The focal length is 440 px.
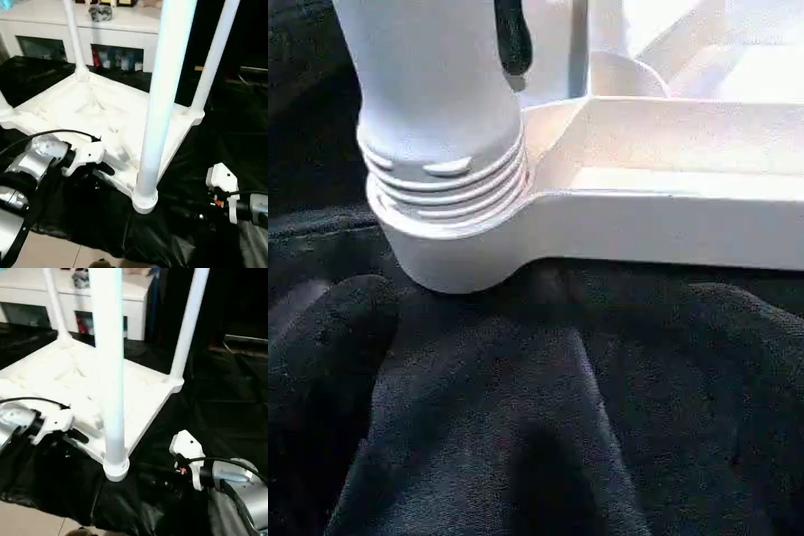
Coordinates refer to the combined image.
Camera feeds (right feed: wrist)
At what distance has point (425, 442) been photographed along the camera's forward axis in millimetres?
131

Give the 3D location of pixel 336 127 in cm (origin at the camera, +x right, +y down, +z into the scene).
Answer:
(-10.1, -7.2, 21.9)

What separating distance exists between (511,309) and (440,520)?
2.71 inches

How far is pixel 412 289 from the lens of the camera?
0.165 meters

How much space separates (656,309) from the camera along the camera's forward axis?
154mm

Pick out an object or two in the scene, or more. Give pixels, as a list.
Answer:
- socket [455, 241]

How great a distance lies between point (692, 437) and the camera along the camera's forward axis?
0.129m

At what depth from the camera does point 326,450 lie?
0.070m

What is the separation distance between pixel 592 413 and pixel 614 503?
0.025 m

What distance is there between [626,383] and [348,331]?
91 millimetres

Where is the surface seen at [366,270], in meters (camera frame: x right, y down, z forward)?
(-0.065, 0.001, 0.167)

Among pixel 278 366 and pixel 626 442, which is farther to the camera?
pixel 626 442

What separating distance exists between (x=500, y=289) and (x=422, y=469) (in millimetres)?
65

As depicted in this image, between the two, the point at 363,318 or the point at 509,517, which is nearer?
the point at 363,318

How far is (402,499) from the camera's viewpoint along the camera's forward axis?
0.122 metres

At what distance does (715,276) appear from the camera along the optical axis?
160 mm

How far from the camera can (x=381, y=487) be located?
124mm
